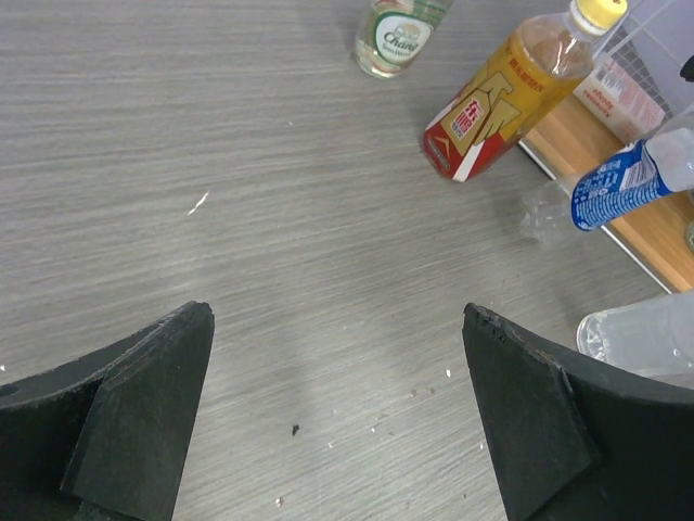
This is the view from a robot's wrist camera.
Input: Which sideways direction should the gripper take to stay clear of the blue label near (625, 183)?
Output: left
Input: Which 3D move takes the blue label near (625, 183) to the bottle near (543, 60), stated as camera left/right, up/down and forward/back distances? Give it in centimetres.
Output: 7.7 centimetres left, 8.0 centimetres up, 3.1 centimetres back
